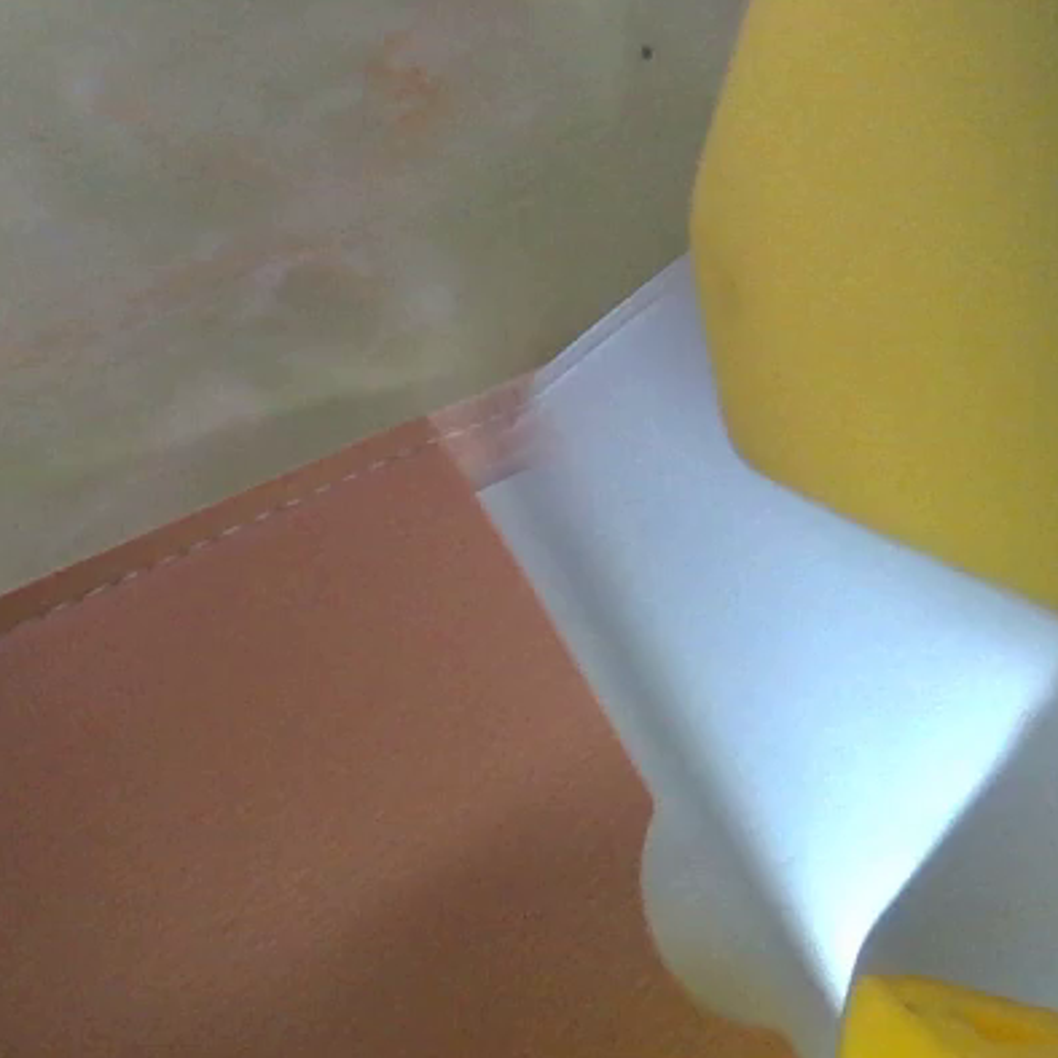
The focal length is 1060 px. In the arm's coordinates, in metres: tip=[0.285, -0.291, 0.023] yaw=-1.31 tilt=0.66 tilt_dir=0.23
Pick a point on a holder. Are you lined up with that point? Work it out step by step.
Holder: at (296, 903)
Spot straight below the gripper: (439, 960)
Gap right in the picture ≈ -0.011 m
Gap up in the picture ≈ 0.006 m
Picture right, in the arm's axes = (cos(yaw), sin(yaw)) = (cos(-1.31), sin(-1.31)) = (0.258, -0.966)
Picture up, in the arm's axes = (-sin(yaw), cos(yaw)) = (0.966, 0.258)
Move = gap right · picture right + gap up · picture up = -0.011 · (0.258, -0.966) + 0.006 · (0.966, 0.258) = (0.003, 0.012) m
Goal = tip + move = (0.285, -0.291) + (0.003, 0.012) = (0.288, -0.279) m
Length of the move = √(0.003² + 0.012²) = 0.012 m
Lined up (within 0.02 m)? 0.012 < 0.02, so yes
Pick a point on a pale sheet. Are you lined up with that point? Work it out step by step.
Pale sheet: at (777, 686)
Spot straight below the gripper: (439, 960)
Gap right in the picture ≈ 0.033 m
Gap up in the picture ≈ 0.025 m
Picture right, in the arm's axes = (cos(yaw), sin(yaw)) = (cos(-1.31), sin(-1.31)) = (0.258, -0.966)
Picture up, in the arm's axes = (-sin(yaw), cos(yaw)) = (0.966, 0.258)
Move = gap right · picture right + gap up · picture up = 0.033 · (0.258, -0.966) + 0.025 · (0.966, 0.258) = (0.033, -0.025) m
Goal = tip + move = (0.285, -0.291) + (0.033, -0.025) = (0.318, -0.316) m
Length of the move = √(0.033² + (-0.025)²) = 0.041 m
Lined up (within 0.02 m)? 0.041 ≥ 0.02, so no
